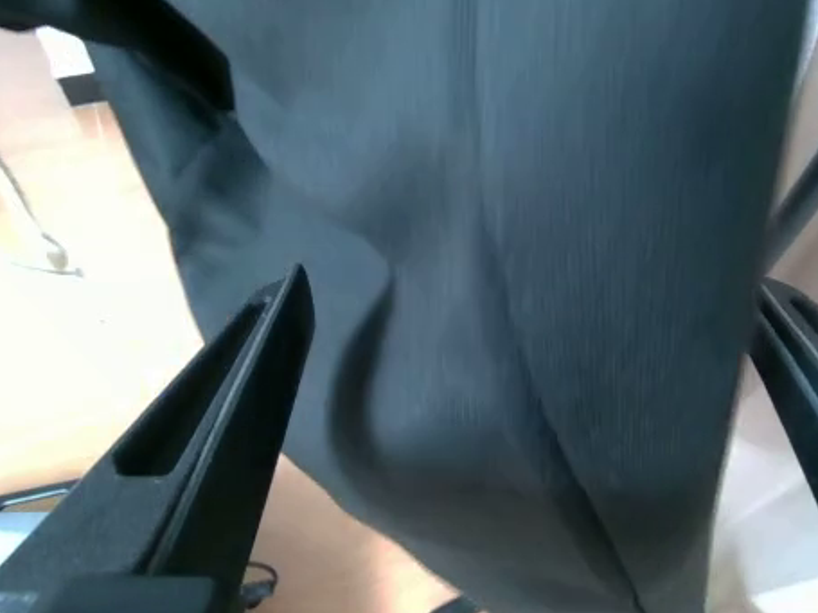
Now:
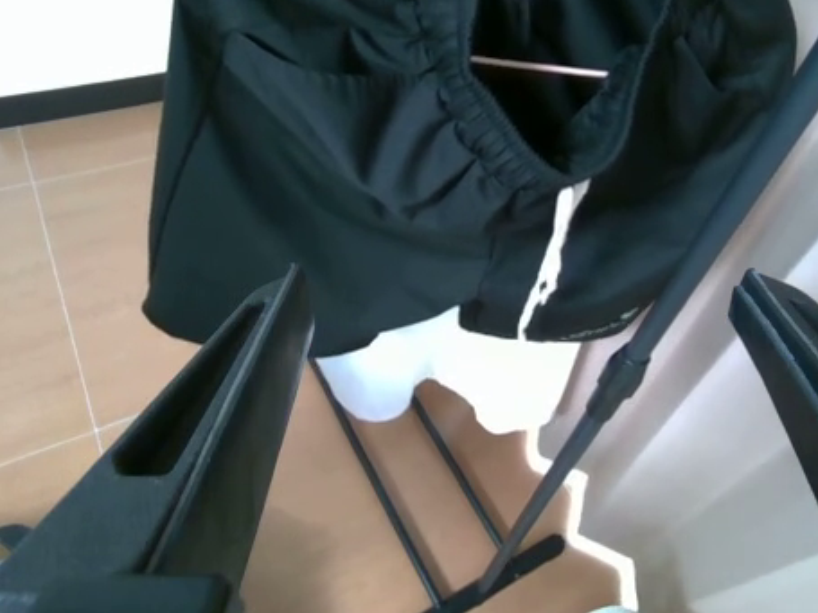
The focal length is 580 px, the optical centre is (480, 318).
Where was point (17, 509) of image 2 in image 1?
[84, 466]
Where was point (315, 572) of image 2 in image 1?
[362, 545]
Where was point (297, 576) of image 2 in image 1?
[344, 547]
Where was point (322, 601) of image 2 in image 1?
[368, 574]
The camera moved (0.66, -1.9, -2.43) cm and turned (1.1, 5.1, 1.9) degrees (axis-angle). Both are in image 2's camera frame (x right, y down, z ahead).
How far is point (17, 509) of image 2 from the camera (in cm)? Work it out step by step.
Same point in image 1: (84, 466)
Lens distortion: too large to triangulate
Depth ≈ 100.8 cm
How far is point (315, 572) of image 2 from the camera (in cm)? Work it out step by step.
Same point in image 1: (362, 545)
Lens distortion: small
With the camera's turn undone = (362, 545) rotated by (-1.1, -5.1, -1.9) degrees = (314, 568)
Parallax in y = 568 − 572 = -4 px, too small to triangulate
Depth ≈ 105.6 cm
